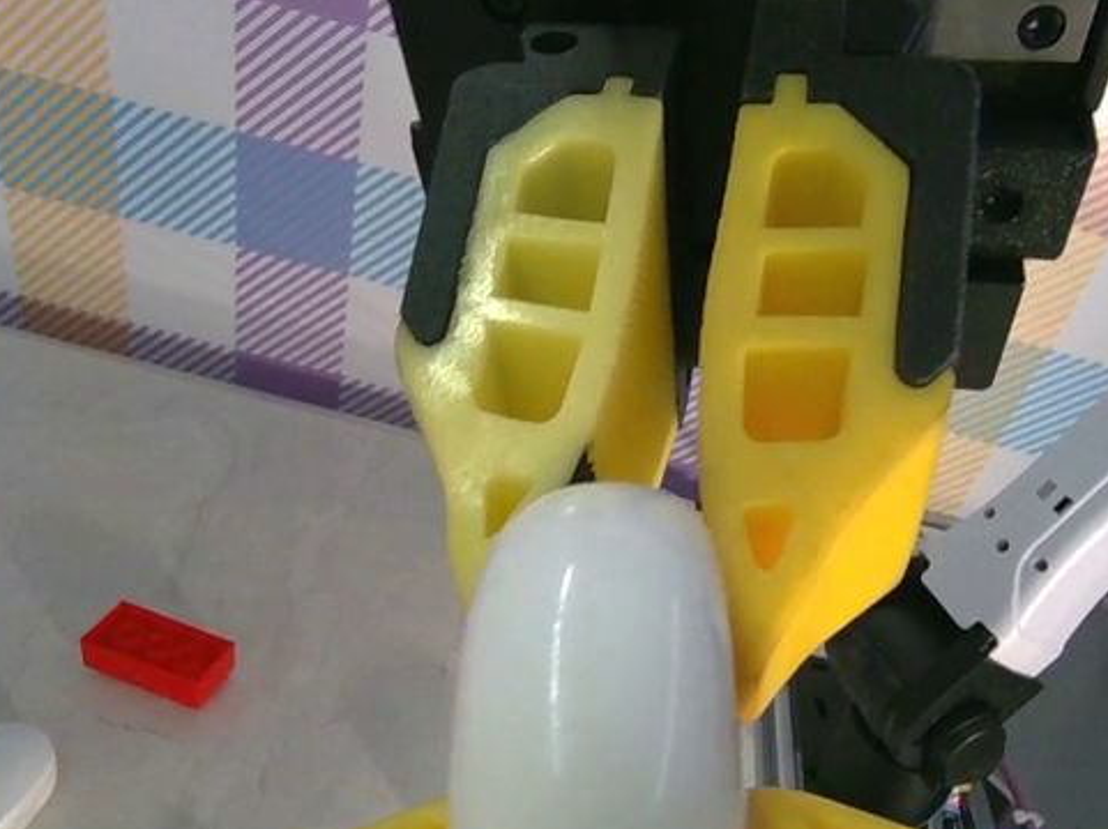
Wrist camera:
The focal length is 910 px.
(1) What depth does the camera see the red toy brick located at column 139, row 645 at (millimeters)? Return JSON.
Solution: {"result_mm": 441}
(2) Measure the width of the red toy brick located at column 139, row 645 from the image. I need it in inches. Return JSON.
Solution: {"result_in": 1.4}
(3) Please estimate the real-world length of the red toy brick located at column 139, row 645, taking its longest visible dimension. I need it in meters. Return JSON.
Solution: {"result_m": 0.067}
